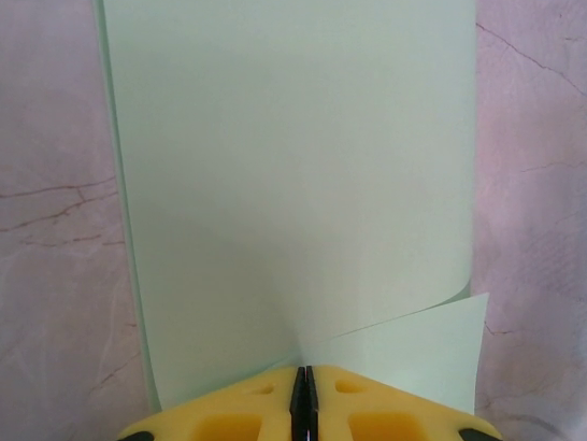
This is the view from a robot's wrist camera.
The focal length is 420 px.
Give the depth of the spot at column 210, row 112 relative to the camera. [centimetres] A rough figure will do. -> 8
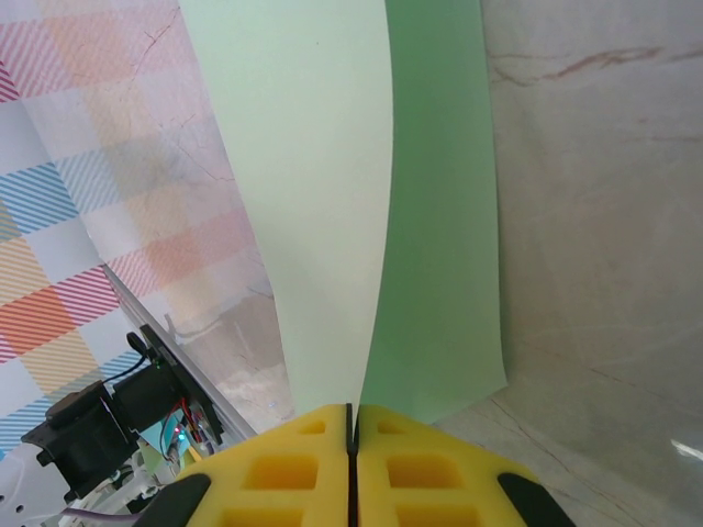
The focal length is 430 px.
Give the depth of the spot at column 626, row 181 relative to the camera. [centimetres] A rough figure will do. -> 6
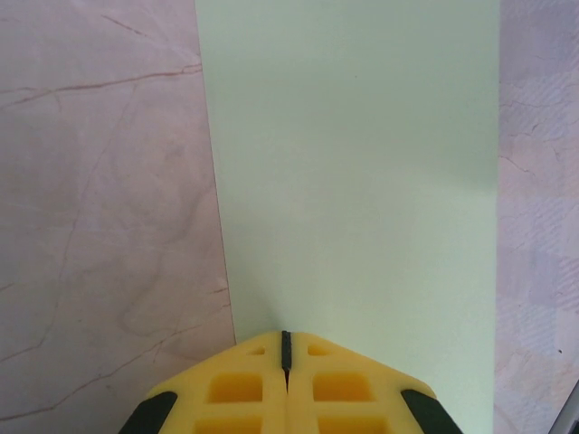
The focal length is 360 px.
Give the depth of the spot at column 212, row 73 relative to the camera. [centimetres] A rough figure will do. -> 8
